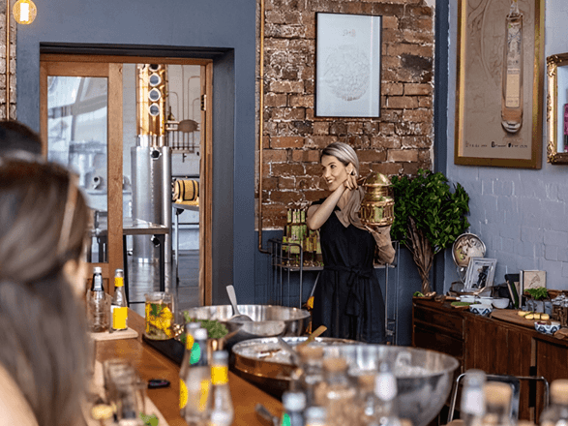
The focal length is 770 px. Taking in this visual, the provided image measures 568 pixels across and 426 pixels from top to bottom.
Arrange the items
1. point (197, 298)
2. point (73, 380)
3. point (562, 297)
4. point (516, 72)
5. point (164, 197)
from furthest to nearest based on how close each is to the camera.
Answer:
point (164, 197) → point (197, 298) → point (516, 72) → point (562, 297) → point (73, 380)

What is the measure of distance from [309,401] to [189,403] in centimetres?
49

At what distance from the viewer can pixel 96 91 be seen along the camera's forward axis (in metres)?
5.21

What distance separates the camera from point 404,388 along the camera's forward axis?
1.56 meters

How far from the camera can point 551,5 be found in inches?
175

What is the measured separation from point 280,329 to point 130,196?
886 centimetres

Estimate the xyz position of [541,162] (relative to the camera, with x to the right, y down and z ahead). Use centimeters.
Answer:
(151, -30, 456)

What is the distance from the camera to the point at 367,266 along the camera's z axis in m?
4.02

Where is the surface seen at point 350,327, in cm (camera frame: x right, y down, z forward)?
(35, 60, 403)

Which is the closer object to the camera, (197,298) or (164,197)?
(197,298)

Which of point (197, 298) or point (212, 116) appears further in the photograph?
point (197, 298)

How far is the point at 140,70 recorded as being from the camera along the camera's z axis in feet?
33.1

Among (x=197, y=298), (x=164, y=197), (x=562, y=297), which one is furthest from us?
(x=164, y=197)

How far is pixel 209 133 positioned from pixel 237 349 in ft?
10.8

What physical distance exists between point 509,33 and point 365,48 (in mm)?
961

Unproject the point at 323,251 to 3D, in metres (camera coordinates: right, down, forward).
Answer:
(0.21, 0.20, 4.07)

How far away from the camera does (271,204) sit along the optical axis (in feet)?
16.8

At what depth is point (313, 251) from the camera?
4.93 m

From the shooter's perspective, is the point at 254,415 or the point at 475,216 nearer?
the point at 254,415

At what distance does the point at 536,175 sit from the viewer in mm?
4608

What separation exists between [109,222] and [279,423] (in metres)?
3.78

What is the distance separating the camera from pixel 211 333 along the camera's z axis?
2.27 m

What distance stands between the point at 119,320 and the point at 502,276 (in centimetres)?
276
